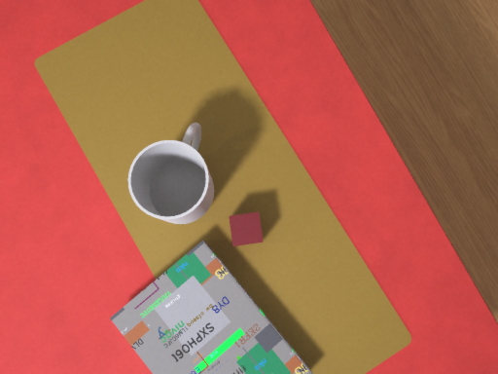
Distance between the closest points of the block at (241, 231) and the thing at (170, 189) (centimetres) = 3 cm
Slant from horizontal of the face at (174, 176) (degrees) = 0°
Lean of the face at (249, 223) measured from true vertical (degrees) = 90°
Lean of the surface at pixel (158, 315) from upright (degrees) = 90°
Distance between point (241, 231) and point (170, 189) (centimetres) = 12 cm
